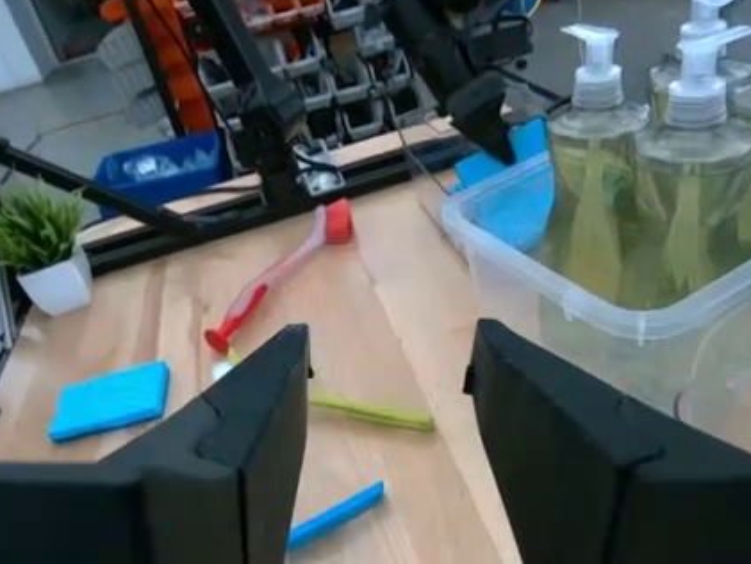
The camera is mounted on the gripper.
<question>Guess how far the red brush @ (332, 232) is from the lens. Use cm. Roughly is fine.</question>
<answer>Depth: 69 centimeters.</answer>
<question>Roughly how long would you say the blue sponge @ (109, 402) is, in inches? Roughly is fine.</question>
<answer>4 inches end to end.</answer>
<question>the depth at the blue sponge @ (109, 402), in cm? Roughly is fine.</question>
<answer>Approximately 52 centimeters.</answer>
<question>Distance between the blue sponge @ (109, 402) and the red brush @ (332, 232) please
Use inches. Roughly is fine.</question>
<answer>My estimate is 12 inches.</answer>
